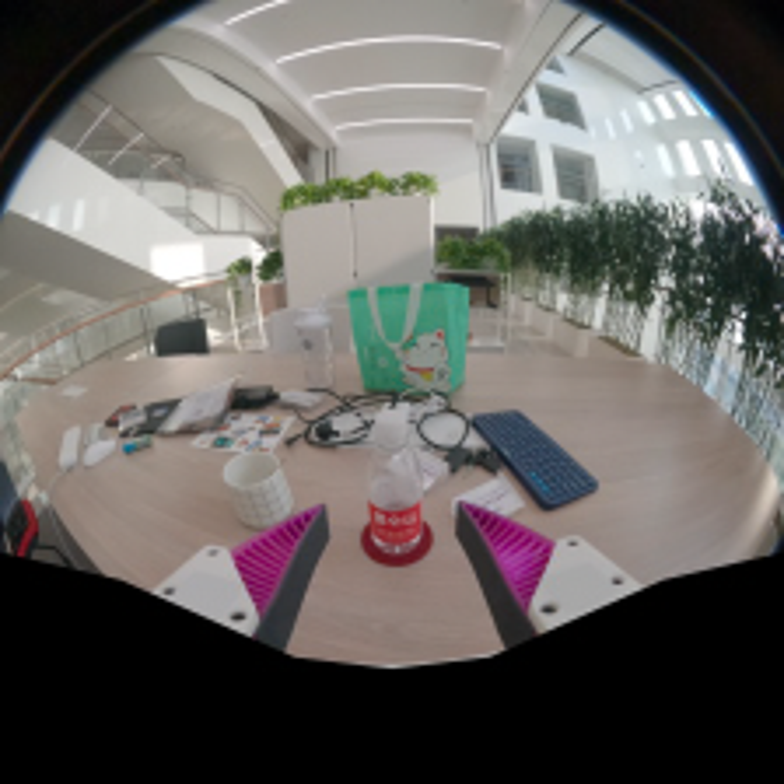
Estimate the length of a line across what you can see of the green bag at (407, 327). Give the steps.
True size ≈ 22.1 cm
Edges: (407, 288), (407, 386)
Apparent size = 386 − 288 = 98 px
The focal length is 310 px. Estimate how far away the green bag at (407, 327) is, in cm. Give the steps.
Depth = focal length × true size / apparent size = 310 × 22.1 / 98 = 69.9 cm
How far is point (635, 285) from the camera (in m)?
2.01
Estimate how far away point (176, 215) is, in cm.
300.6
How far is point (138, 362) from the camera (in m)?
1.21
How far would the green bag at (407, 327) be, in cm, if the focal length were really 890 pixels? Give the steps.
Depth = focal length × true size / apparent size = 890 × 22.1 / 98 = 200.7 cm
